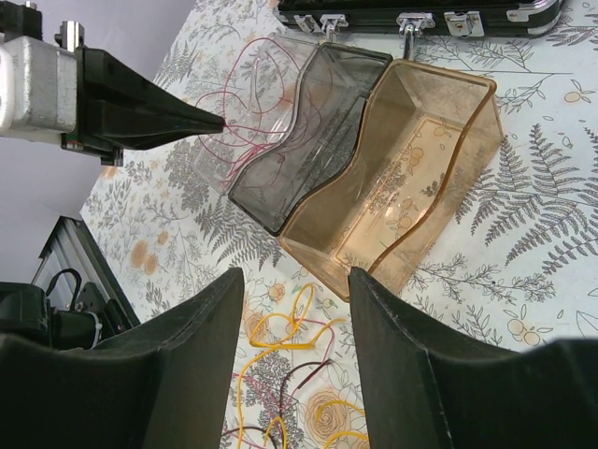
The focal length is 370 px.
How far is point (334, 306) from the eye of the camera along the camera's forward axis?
308mm

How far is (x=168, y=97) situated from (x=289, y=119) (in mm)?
155

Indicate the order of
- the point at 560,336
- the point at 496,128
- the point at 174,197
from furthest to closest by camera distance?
the point at 174,197 → the point at 496,128 → the point at 560,336

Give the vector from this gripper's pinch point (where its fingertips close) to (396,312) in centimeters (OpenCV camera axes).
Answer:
(2.7, 0.3, -5.4)

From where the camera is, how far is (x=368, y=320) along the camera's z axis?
107mm

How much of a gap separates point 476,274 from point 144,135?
0.856ft

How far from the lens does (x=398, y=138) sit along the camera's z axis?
1.031 feet

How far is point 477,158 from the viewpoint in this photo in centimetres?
25.5

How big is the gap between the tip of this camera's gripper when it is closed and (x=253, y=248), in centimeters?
23.9

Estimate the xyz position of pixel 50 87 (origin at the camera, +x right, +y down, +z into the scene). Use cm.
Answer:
(-12.5, -7.1, 18.3)

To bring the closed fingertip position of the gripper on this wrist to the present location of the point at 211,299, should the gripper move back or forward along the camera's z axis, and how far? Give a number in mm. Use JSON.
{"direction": "back", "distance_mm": 44}

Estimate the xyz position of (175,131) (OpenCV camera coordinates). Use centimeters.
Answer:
(-10.1, -7.9, 29.8)

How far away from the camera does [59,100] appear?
0.188 m

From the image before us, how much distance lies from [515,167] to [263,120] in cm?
28.1

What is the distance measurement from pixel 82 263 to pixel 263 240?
416mm

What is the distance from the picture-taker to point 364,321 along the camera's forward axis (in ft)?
0.373

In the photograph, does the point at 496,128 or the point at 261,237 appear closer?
the point at 496,128

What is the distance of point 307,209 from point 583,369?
24.7cm

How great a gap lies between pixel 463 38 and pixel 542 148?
0.410 ft

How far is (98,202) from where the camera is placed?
650 millimetres

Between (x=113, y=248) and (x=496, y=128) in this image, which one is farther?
(x=113, y=248)

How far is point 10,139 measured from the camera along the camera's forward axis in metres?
0.617

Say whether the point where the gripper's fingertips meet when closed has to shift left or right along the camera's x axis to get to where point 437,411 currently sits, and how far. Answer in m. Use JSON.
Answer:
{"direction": "right", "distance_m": 0.023}

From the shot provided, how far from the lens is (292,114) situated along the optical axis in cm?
33.6

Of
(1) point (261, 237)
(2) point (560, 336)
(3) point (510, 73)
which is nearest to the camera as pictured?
(2) point (560, 336)

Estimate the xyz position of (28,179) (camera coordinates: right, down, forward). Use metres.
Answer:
(-0.491, -0.090, 0.658)
